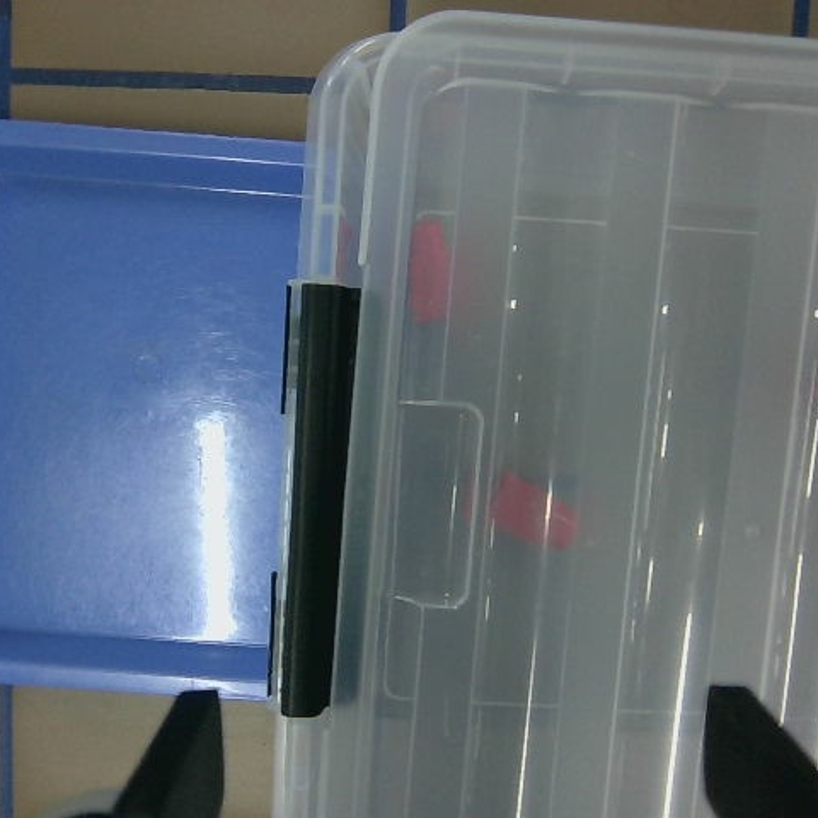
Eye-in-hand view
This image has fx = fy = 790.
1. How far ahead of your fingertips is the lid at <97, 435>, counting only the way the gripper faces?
33.3 cm.
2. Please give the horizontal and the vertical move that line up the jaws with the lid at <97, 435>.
20.5 cm to the left, then 0.8 cm up.
